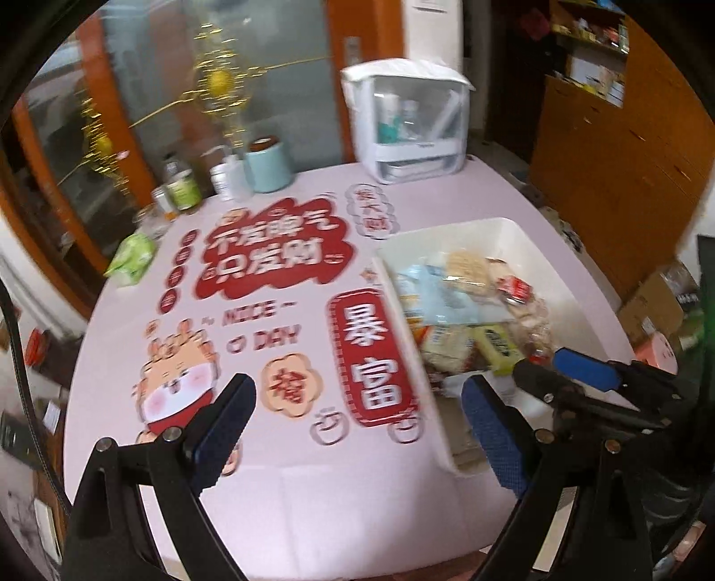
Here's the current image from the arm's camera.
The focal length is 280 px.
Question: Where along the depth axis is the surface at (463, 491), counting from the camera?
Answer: 9.7 inches

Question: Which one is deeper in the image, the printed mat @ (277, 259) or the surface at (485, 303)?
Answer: The printed mat @ (277, 259)

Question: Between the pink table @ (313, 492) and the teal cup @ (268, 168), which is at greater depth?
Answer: The teal cup

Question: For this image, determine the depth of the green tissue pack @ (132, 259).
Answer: 20.2 inches

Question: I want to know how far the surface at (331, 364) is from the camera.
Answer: 14.3 inches

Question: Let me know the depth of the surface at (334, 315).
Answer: 16.2 inches

